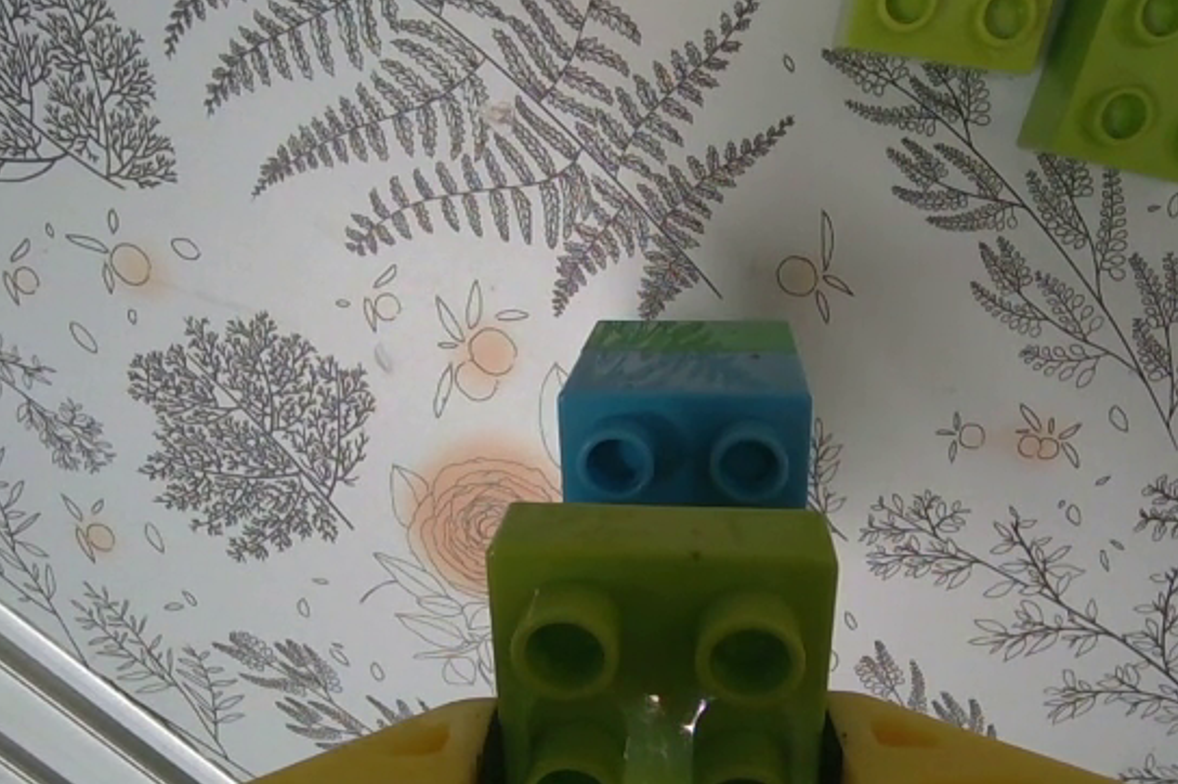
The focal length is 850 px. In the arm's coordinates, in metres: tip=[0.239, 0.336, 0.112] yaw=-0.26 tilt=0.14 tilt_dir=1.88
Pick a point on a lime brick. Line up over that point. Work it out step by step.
Lime brick: pixel (663, 633)
Going straight down, the gripper lands at: (658, 737)
Offset right in the image: about 0.001 m
Offset up in the image: about 0.019 m
Image right, in the arm's axes = (cos(yaw), sin(yaw)) = (cos(-0.26), sin(-0.26)) = (0.966, -0.257)
Image up, in the arm's axes = (-sin(yaw), cos(yaw)) = (0.257, 0.966)
Move = offset right * image right + offset up * image up = 0.001 * (0.966, -0.257) + 0.019 * (0.257, 0.966) = (0.006, 0.018) m
Target = tip + move = (0.239, 0.336) + (0.006, 0.018) = (0.245, 0.354) m
Length of the move = sqrt(0.006^2 + 0.018^2) = 0.019 m
Lined up already (within 0.02 m)? 0.019 < 0.02, so yes
